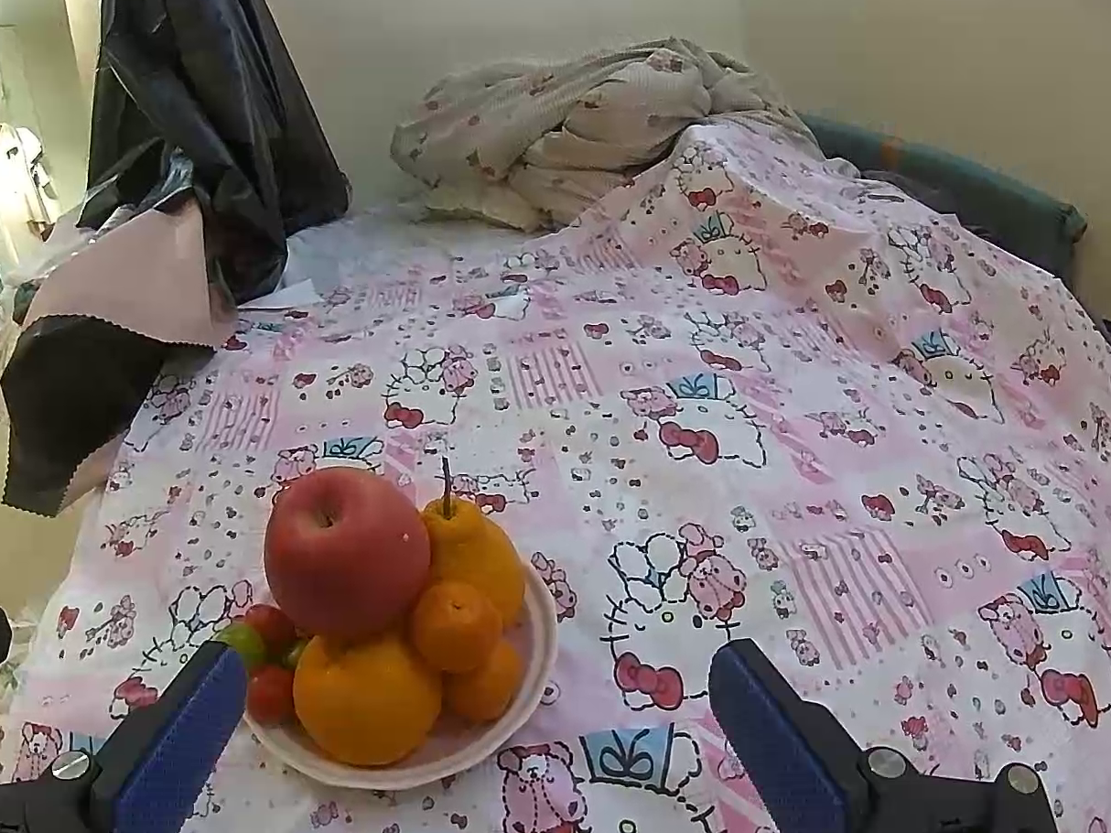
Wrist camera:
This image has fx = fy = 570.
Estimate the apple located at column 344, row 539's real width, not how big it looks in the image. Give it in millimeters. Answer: 79 mm
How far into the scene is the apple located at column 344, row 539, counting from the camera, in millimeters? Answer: 240 mm
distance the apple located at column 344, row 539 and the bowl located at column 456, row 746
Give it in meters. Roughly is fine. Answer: 0.13 m
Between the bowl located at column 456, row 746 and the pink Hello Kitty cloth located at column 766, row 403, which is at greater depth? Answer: the pink Hello Kitty cloth
